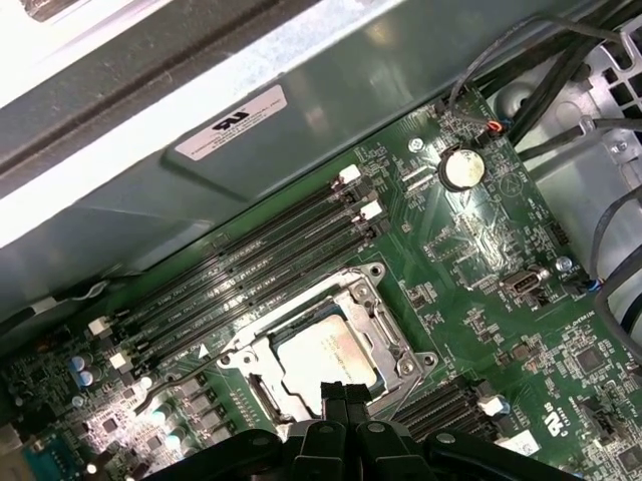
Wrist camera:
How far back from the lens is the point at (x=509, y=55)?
21.9 centimeters
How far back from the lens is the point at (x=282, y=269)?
21.1 centimeters
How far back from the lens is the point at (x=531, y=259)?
21.0 centimeters
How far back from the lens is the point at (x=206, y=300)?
21.3 centimeters
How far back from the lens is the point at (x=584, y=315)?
21.0 centimeters
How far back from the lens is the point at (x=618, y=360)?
21.0 centimeters
